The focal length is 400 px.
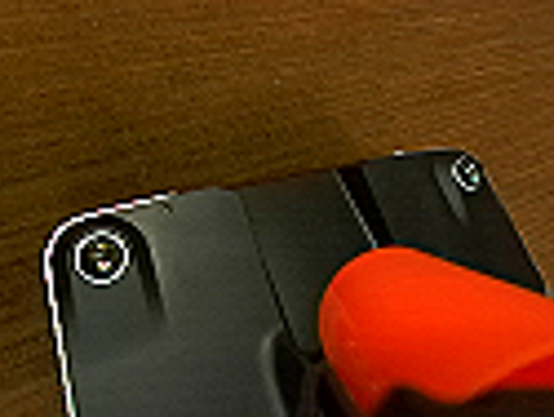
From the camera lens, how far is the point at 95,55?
0.783 m

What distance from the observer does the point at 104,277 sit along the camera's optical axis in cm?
43.2

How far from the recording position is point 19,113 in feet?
2.428

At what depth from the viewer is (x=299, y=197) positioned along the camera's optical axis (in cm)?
60.9

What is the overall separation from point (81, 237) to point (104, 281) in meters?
0.056

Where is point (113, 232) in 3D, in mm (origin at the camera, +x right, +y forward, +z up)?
(-183, 446, -27)

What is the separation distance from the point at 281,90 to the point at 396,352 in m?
0.640

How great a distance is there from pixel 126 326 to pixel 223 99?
0.418 m

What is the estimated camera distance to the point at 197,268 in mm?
465

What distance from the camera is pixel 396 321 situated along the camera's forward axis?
0.479 ft

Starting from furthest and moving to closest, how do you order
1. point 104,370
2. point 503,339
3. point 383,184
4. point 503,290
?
point 383,184 > point 104,370 > point 503,290 > point 503,339

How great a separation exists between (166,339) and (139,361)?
0.033m

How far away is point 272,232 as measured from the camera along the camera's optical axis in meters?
0.562

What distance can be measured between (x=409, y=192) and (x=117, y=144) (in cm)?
55.7

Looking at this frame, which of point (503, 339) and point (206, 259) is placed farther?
point (206, 259)

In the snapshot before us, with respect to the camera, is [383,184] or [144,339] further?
[383,184]

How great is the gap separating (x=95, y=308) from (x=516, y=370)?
41.1 centimetres

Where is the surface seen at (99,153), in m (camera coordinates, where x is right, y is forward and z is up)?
(-0.341, 0.768, 0.107)

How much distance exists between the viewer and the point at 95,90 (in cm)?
78.2

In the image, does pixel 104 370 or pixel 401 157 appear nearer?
pixel 104 370

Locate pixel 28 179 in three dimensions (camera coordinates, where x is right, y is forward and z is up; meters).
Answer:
(-0.437, 0.699, 0.051)

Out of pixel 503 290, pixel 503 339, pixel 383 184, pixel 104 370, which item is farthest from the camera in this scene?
pixel 383 184

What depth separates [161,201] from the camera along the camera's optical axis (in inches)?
19.02
